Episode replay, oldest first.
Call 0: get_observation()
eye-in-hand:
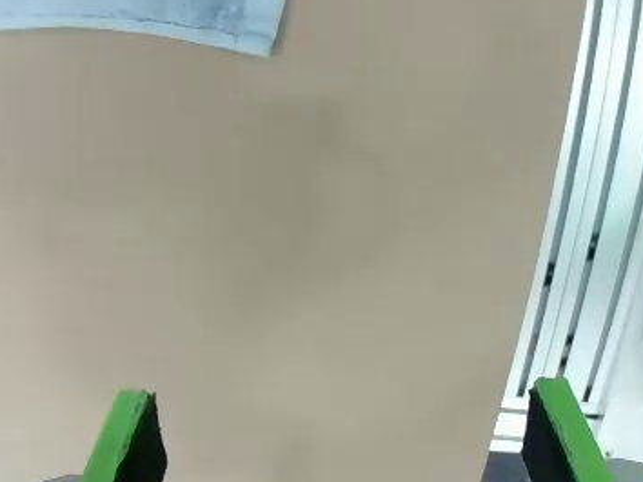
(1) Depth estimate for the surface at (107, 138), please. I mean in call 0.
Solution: The surface at (107, 138) is at a depth of 34.2 centimeters.
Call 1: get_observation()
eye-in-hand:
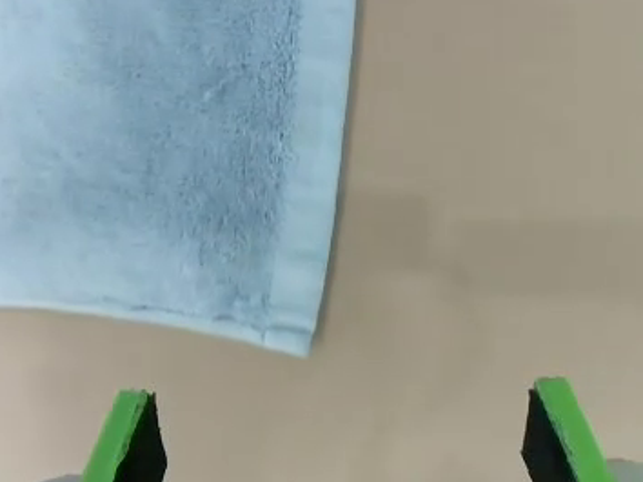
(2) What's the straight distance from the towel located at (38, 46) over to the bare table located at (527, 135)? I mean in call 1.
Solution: The towel located at (38, 46) and the bare table located at (527, 135) sit about 17.8 centimeters from each other.
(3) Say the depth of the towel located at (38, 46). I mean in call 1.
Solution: By my estimate, the towel located at (38, 46) is 22.0 centimeters from the camera.
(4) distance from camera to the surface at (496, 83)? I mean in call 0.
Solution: Measured from the camera, the surface at (496, 83) is 31.0 centimeters away.
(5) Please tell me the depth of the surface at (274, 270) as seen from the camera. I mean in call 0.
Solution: The estimated depth of the surface at (274, 270) from the camera is 35.8 centimeters.
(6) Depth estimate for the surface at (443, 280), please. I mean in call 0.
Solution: The depth at the surface at (443, 280) is 35.0 centimeters.
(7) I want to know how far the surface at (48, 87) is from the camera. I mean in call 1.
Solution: From where the picture was taken, the surface at (48, 87) is about 22.5 centimeters away.
